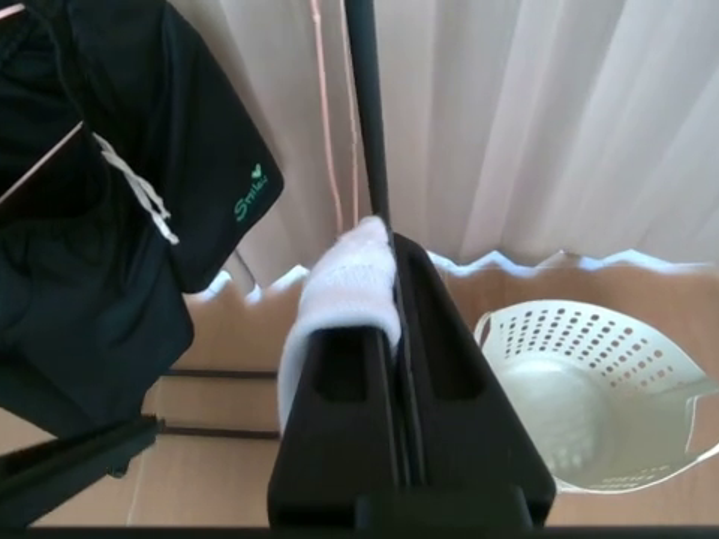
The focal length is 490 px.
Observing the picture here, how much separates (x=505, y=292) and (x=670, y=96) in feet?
2.270

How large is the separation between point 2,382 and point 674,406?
1.148 meters

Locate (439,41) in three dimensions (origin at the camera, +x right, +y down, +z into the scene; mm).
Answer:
(130, -372, 795)

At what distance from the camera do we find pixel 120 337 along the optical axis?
675 millimetres

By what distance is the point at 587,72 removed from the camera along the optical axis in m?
0.817

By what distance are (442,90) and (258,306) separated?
87.0 cm

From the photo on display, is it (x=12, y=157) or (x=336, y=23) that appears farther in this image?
(x=336, y=23)

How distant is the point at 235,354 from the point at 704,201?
49.09 inches

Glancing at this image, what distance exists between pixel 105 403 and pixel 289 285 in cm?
83.5

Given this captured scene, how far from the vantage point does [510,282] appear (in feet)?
4.749

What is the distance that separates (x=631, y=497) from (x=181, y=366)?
119.4cm

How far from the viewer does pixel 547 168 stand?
1.053m

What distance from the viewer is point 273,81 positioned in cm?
85.4

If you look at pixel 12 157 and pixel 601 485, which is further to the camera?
pixel 601 485

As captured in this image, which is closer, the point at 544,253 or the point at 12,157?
the point at 12,157

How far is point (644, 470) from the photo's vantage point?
3.036 ft

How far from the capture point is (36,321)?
0.502 meters

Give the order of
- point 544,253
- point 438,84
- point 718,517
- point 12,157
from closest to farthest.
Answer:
point 12,157 → point 438,84 → point 718,517 → point 544,253

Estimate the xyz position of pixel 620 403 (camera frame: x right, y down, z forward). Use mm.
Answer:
(600, 308, 1131)

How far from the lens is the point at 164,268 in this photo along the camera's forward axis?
658 mm

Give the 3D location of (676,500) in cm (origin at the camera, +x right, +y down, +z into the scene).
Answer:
(72.0, 52.7, 111.8)

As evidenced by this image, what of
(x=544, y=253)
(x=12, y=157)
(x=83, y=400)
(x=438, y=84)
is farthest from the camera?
(x=544, y=253)

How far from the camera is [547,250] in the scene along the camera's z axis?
1370mm
